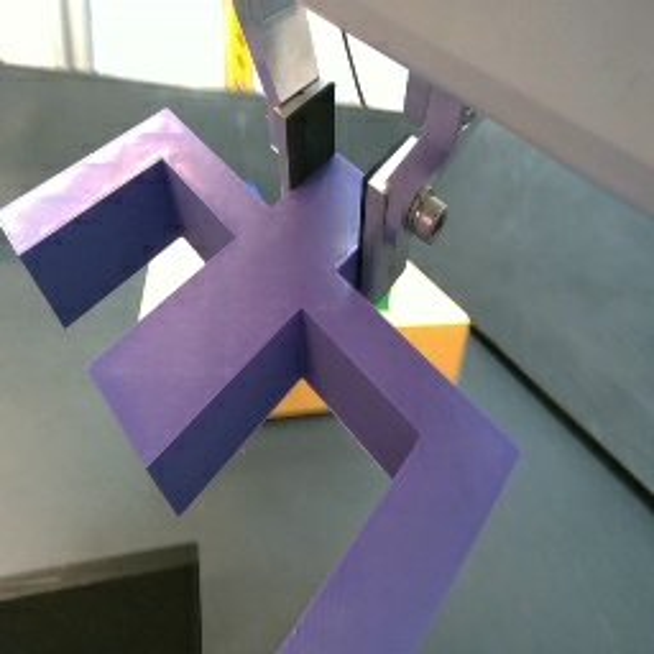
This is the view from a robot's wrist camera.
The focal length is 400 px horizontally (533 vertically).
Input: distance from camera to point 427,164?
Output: Approx. 4.5 inches.
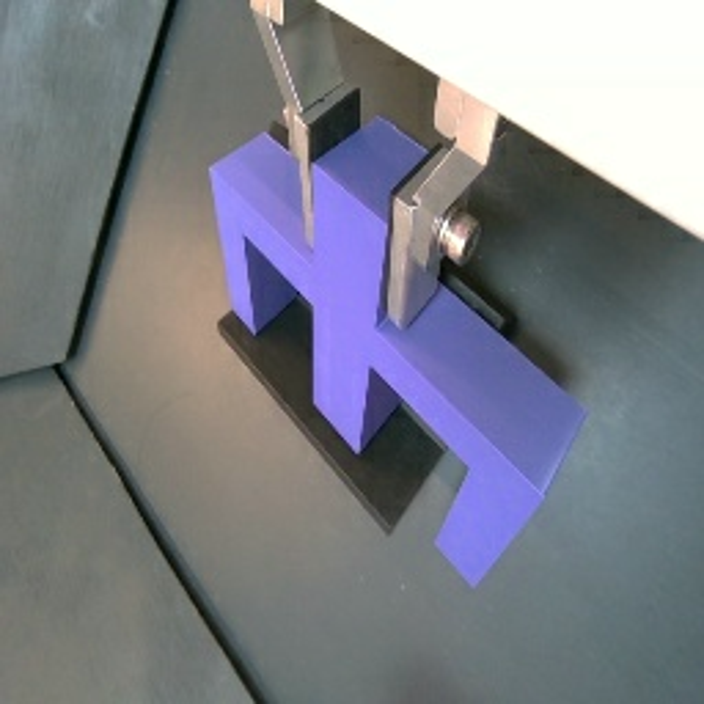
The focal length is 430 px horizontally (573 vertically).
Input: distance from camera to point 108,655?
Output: Approx. 10.7 inches.
